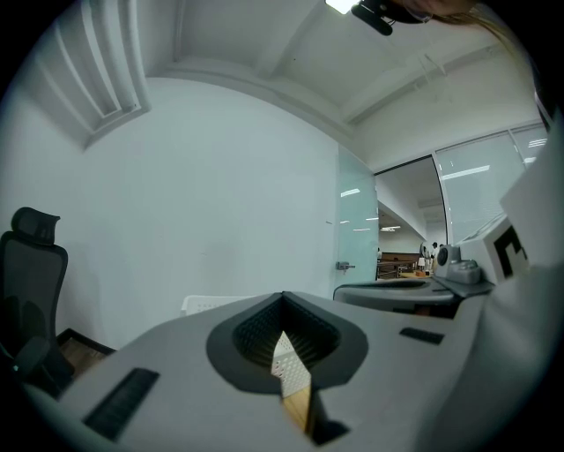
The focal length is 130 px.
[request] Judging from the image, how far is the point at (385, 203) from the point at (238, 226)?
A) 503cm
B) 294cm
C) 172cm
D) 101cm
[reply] B
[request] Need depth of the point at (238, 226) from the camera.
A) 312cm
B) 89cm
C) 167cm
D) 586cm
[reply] B
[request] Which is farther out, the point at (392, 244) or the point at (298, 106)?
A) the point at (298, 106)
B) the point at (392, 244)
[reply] B
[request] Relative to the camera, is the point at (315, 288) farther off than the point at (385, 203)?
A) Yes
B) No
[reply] B
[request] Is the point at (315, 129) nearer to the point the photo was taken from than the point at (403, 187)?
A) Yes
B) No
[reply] A
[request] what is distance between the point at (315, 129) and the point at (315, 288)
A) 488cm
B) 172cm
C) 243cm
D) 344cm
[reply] B
